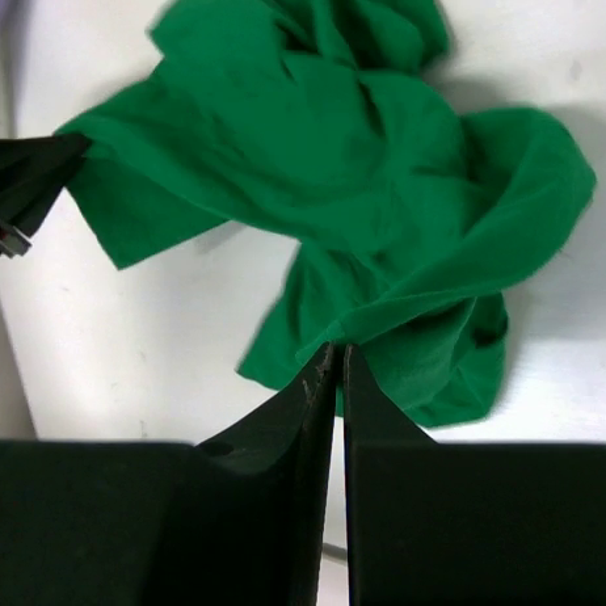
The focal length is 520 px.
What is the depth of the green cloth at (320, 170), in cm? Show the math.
Physical size: about 31.2 cm
Opposite edges: (156, 26), (505, 334)
Size in pixels = sqrt((505 - 156)^2 + (334 - 26)^2) = 465 px
Distance = focal length * physical size / size in pixels = 520 * 31.2 / 465 = 34.9 cm
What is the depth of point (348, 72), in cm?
29.5
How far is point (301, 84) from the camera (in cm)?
30.5
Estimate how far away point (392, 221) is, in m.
0.307
